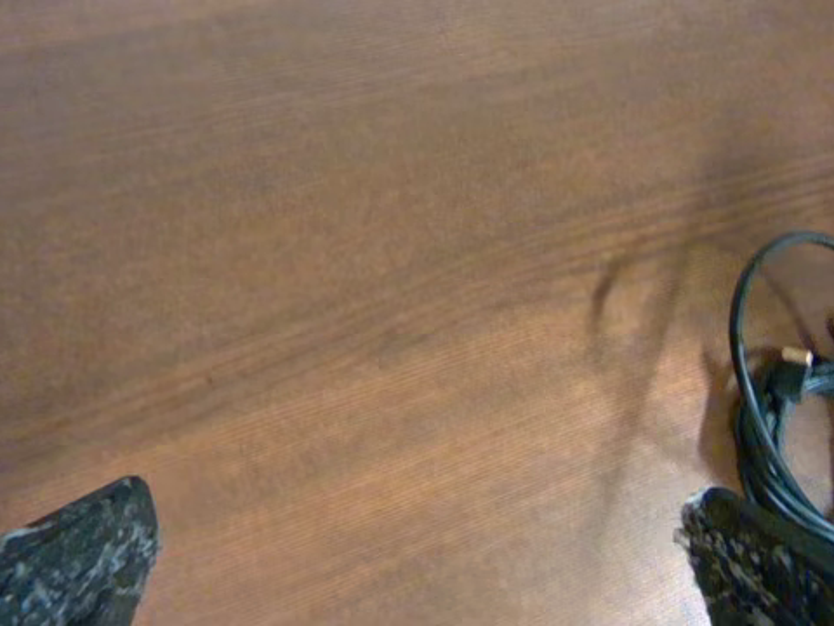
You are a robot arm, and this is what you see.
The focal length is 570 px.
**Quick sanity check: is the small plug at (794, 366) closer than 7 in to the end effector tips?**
no

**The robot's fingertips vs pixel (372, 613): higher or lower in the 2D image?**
higher

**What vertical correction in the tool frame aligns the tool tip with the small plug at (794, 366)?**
down 3.3 in

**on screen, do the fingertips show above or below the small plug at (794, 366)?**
below

